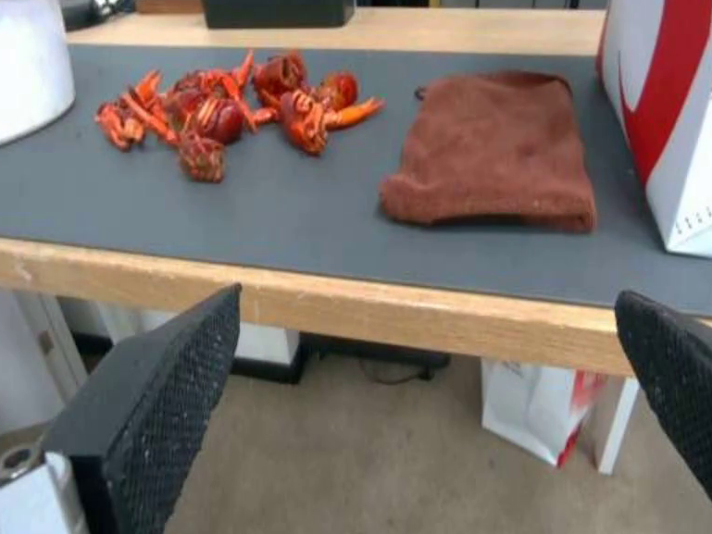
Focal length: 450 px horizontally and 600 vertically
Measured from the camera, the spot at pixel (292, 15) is 72.3 centimetres away.
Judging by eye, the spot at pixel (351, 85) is 42.8 centimetres from the camera.
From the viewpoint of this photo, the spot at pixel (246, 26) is 74.4 centimetres away.
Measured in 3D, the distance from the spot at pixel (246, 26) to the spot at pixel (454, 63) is 37.3 centimetres.
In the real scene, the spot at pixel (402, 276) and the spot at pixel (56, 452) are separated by 19.2 centimetres, point to point.
